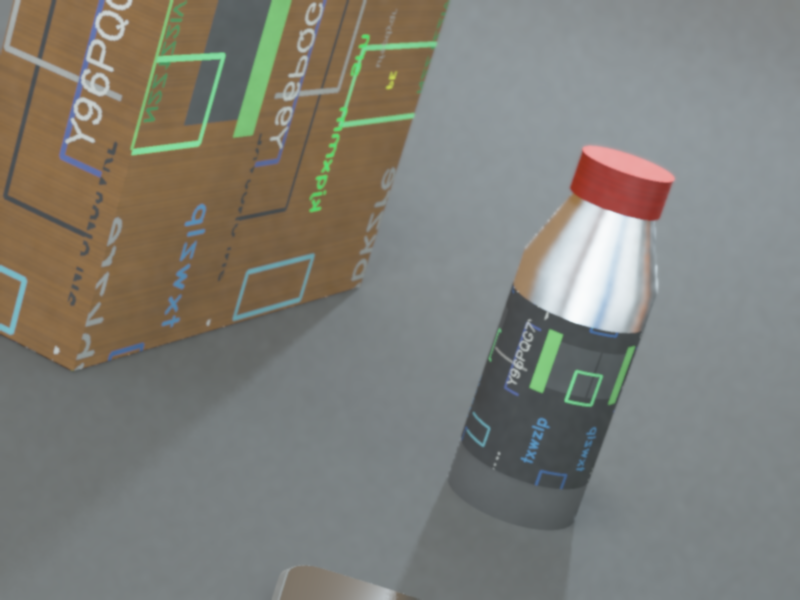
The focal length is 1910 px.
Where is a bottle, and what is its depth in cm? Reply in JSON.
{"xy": [564, 346], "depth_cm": 59.0}
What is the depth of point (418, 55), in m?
0.75
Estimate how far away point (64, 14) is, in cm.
59.7
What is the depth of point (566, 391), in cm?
59.4
